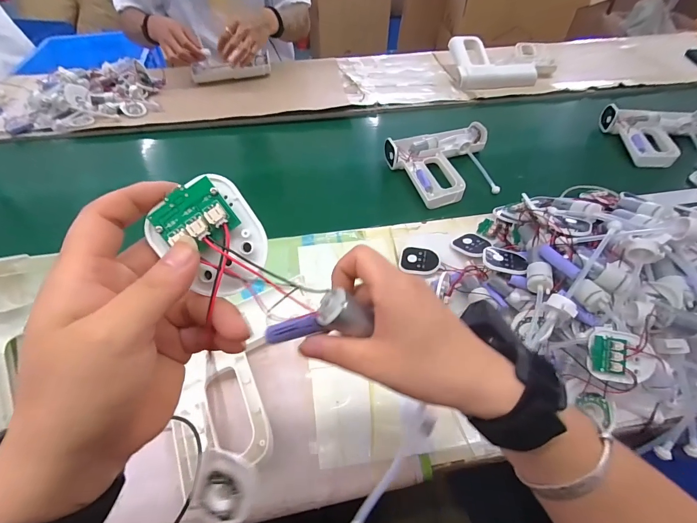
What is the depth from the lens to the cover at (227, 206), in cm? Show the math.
Edge pixels: (170, 192), (249, 279)
Real span parallel to the image plane ≈ 5.7 cm
Apparent span = √((249 − 170)² + (279 − 192)²) = 118 px
Focal length ≈ 350 px
Distance = focal length × real span / apparent span = 350 × 5.7 / 118 = 16.9 cm
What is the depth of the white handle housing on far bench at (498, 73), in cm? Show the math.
Edge pixels: (455, 68), (534, 64)
Real span parallel to the image plane ≈ 21.9 cm
Apparent span = √((534 − 455)² + (68 − 64)²) = 79 px
Distance = focal length × real span / apparent span = 350 × 21.9 / 79 = 97.0 cm
